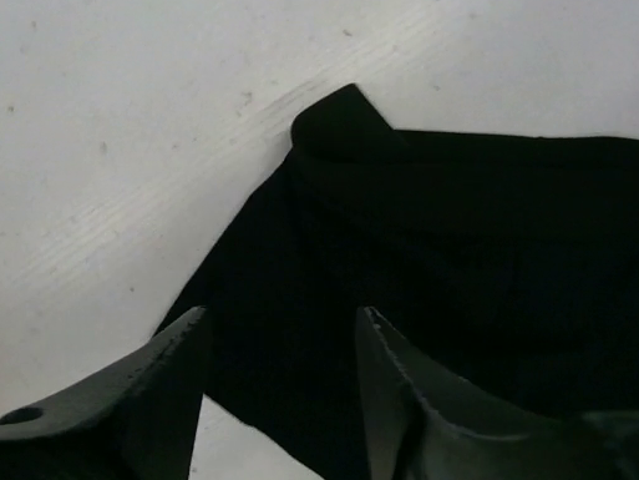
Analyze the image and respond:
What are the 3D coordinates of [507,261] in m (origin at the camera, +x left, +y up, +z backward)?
(-0.101, -0.011, -0.262)

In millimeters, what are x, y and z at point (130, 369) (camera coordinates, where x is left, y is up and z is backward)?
(37, -25, -94)

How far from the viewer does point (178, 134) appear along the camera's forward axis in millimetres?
239

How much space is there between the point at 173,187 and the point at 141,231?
28 mm

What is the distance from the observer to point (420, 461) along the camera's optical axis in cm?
6.8

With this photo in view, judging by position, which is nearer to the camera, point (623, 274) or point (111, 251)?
point (111, 251)

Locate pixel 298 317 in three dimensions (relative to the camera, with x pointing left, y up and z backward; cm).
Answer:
(1.1, -4.1, -25.7)

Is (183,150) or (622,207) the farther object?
(622,207)

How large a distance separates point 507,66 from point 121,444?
0.836 feet

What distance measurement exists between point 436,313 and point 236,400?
118 millimetres

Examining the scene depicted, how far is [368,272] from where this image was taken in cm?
25.6

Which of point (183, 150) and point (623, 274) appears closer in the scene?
point (183, 150)

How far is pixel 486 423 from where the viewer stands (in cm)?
6.7

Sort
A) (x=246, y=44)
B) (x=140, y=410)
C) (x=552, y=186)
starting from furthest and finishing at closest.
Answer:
(x=552, y=186)
(x=246, y=44)
(x=140, y=410)

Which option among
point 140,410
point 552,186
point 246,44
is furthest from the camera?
point 552,186

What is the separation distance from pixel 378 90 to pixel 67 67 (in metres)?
0.152

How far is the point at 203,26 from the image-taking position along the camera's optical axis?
23.3 cm

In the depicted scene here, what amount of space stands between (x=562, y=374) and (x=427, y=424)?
0.245 meters

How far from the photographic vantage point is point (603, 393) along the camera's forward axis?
0.278m

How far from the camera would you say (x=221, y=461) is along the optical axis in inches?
10.46

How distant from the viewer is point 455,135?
0.833 ft

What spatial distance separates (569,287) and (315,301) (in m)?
0.141

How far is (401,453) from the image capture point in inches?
3.16
